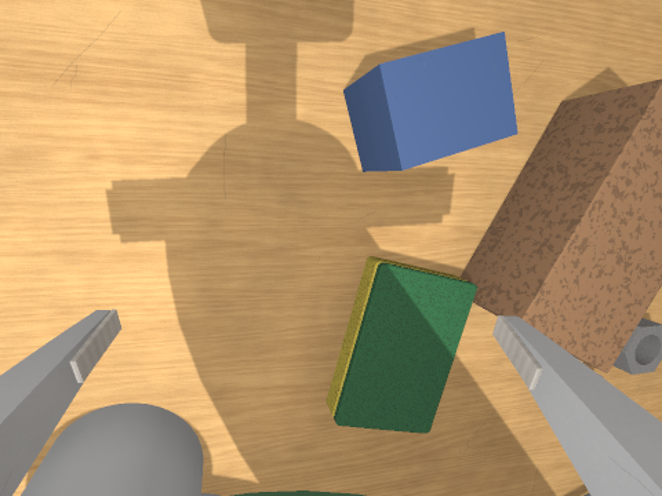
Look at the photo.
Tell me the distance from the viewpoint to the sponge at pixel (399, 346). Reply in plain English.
Approximately 22.4 centimeters.
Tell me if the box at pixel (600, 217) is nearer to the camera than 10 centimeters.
nope
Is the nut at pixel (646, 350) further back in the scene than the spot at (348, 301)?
yep
